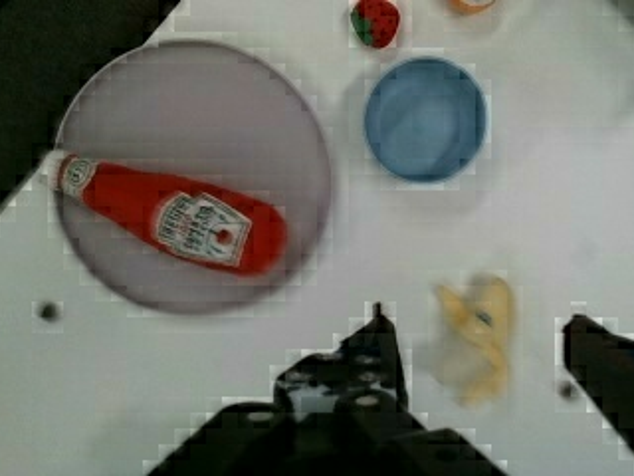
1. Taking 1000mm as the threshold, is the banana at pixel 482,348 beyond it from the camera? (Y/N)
N
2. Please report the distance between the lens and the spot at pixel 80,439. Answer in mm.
589mm
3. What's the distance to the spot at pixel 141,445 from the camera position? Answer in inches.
23.1in
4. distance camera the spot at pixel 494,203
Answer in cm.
55.6cm
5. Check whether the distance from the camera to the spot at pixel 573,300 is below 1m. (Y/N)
Y
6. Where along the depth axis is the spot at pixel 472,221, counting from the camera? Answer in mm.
557mm
